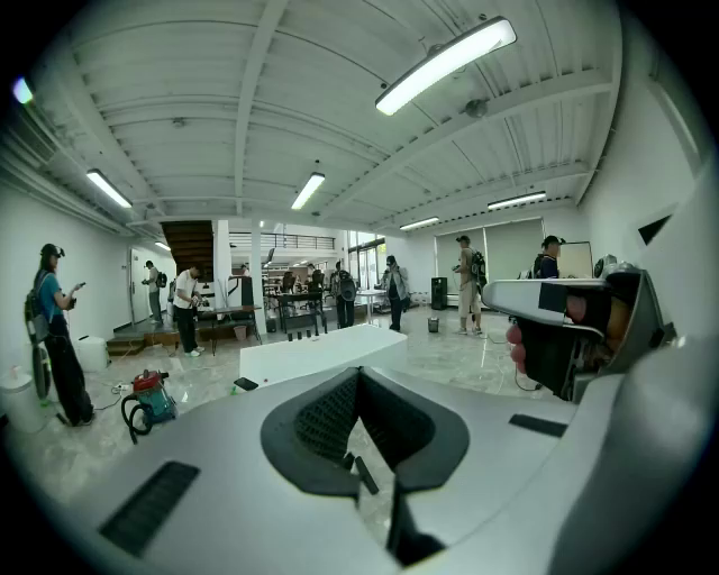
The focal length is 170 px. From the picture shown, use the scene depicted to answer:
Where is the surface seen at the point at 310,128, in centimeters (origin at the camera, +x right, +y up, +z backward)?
(-52.6, 175.0, -147.1)

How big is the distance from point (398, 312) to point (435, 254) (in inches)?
118.98

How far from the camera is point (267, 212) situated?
11.175 feet

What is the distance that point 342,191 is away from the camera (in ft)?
9.994

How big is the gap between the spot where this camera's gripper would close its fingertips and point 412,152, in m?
2.516

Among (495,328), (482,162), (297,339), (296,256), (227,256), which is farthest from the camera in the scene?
(296,256)

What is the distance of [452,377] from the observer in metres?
1.657

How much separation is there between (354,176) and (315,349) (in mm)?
2669

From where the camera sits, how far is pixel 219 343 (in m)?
2.807

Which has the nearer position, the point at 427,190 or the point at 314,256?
the point at 427,190

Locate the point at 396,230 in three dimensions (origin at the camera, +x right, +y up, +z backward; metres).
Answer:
(1.237, 1.754, -5.303)

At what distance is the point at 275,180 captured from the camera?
2382 millimetres

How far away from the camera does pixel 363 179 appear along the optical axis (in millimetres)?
2571

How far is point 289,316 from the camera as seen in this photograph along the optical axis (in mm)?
3754

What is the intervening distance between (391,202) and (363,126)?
227.2 cm

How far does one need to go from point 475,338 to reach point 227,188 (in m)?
5.016

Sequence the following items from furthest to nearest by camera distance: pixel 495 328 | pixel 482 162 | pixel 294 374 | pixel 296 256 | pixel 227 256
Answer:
pixel 296 256 > pixel 227 256 > pixel 495 328 > pixel 482 162 > pixel 294 374

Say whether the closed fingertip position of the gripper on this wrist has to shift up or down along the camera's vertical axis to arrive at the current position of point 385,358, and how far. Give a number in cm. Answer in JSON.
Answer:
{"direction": "down", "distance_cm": 60.7}

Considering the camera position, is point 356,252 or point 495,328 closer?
point 495,328

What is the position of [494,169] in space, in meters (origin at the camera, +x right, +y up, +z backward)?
(2.316, 1.963, -2.081)

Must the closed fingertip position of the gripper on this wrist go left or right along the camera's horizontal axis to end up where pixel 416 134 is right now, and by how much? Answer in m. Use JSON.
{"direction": "right", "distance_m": 0.708}

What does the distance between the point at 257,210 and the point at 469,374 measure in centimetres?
470.8

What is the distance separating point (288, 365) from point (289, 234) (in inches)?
179.25

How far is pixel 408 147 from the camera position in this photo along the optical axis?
1814 mm

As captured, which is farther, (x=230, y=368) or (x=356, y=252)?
(x=356, y=252)

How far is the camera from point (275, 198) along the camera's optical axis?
2.963 m

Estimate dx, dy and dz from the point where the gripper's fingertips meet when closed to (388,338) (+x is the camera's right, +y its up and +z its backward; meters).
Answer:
(0.292, -0.479, -1.515)
